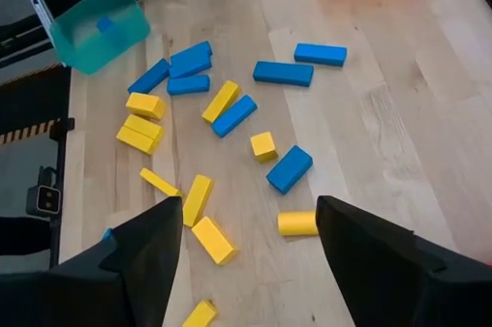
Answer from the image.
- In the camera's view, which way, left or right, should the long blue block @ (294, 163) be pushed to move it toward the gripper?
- Left
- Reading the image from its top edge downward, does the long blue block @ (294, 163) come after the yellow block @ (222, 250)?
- No
